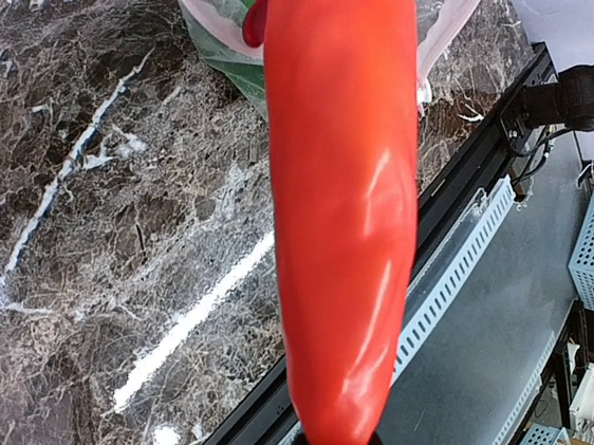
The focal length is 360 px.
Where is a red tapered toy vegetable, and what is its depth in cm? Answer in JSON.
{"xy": [339, 55], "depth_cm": 6.8}
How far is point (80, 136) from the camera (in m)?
0.184
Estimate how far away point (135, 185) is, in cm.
21.0
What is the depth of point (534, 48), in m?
0.532
